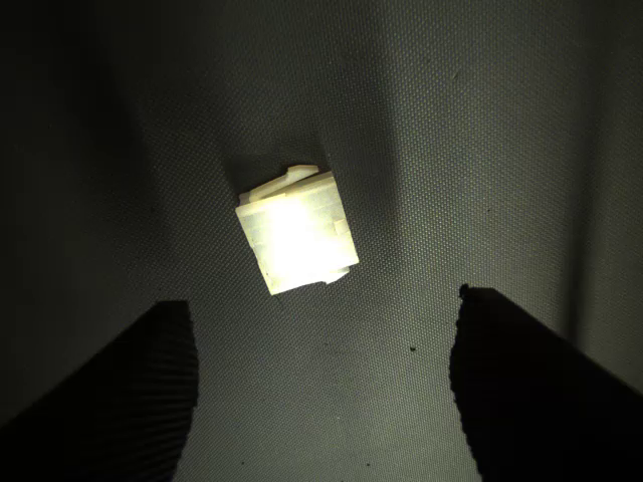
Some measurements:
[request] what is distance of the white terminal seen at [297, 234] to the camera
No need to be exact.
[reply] Close to 0.16 metres.
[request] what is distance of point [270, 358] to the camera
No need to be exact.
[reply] Close to 0.18 metres.
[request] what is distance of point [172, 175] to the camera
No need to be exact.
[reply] Close to 0.16 metres.
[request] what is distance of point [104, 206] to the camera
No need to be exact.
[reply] Close to 0.16 metres.
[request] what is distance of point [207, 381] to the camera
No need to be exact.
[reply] Close to 0.19 metres.
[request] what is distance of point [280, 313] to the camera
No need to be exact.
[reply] Close to 0.18 metres.
